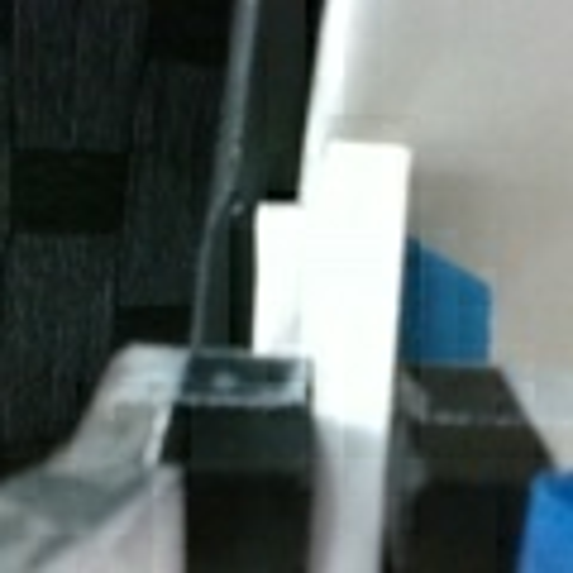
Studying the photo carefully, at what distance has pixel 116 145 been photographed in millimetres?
237

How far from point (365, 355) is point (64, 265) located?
0.211m

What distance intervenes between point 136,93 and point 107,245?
0.054 m

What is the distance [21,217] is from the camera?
23.9cm

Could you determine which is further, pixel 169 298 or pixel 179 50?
pixel 169 298

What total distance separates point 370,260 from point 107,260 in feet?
0.686

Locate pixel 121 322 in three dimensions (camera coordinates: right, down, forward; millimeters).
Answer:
(-71, 5, 273)

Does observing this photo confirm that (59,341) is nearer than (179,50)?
No

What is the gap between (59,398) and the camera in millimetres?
281

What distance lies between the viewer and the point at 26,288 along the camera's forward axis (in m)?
0.252

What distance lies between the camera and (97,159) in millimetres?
238

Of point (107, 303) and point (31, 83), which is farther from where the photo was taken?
point (107, 303)

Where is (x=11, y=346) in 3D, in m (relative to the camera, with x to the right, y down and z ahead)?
(-0.107, 0.013, 0.261)

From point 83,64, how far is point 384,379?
19.6 cm

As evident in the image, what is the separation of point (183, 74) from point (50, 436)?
0.497 ft

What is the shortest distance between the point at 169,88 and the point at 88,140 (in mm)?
31

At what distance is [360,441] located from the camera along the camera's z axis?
63 millimetres

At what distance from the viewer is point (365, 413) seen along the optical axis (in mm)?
63

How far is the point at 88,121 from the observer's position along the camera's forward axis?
0.759ft

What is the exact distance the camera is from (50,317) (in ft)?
0.856

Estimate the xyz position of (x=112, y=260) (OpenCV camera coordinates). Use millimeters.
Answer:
(-70, -17, 257)
